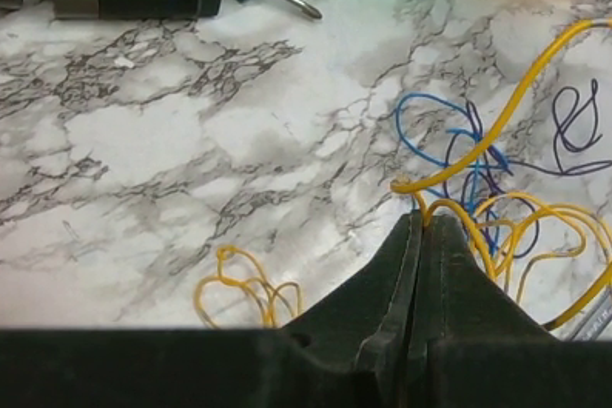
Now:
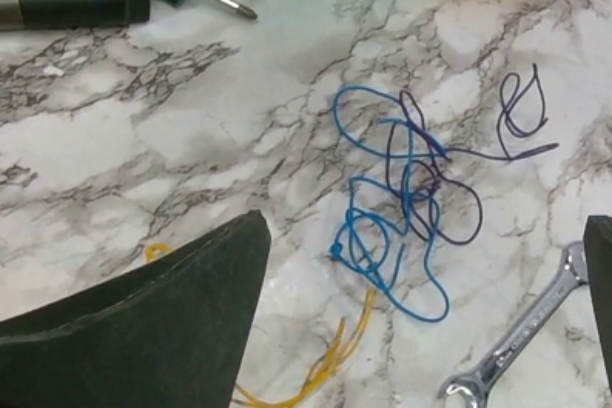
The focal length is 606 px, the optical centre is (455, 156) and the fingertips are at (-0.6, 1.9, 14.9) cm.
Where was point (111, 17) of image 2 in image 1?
[182, 10]
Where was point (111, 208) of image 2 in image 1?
[179, 206]
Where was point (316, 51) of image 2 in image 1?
[377, 54]
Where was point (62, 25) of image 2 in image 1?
[133, 16]
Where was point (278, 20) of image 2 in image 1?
[340, 21]
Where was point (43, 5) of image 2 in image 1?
out of view
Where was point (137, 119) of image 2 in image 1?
[205, 115]
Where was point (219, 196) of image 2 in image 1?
[283, 198]
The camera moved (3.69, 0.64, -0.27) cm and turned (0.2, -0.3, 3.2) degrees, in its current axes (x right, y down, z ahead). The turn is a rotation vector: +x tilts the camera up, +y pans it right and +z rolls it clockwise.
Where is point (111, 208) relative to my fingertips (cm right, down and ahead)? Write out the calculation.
In image 1: (179, 206)
Lens distortion: small
Corrected for the turn = (179, 206) rotated by (-0.2, 0.3, -3.2) degrees = (186, 223)
Parallax in x = 186 − 111 = 75 px
Pixels from centre = 186 − 455 = -269 px
Depth = (focal length × move right − pixels from centre × move ahead) / parallax = (606 × 3.69 − (-269) × (-0.27)) / 75 = (2236.14 − 72.63) / 75 = 2163.51 / 75 = 28.8 cm
Right of the camera ≈ -16.5 cm
Down from the camera ≈ 2.5 cm
Offset = (right, down, depth) − fingertips = (-16.5, 2.5, 28.8) − (-0.6, 1.9, 14.9) = (-15.9, 0.6, 13.9) cm
Between the fingers? no
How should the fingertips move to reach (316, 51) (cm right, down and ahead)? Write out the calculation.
In image 1: (377, 54)
Lens distortion: small
Corrected for the turn = (377, 54) rotated by (-0.2, 0.3, -3.2) degrees = (375, 61)
Parallax in x = 375 − 316 = 59 px
Pixels from centre = 375 − 455 = -80 px
Depth = (focal length × move right − pixels from centre × move ahead) / parallax = (606 × 3.69 − (-80) × (-0.27)) / 59 = (2236.14 − 21.6) / 59 = 2214.54 / 59 = 37.5 cm
Right of the camera = (x − centre x) × depth / focal length = (316 − 455) × 37.5 / 606 = -8.6 cm
Down from the camera = (y − centre y) × depth / focal length = (51 − 156) × 37.5 / 606 = -6.5 cm
Offset = (right, down, depth) − fingertips = (-8.6, -6.5, 37.5) − (-0.6, 1.9, 14.9) = (-8.0, -8.4, 22.6) cm
Between the fingers? no
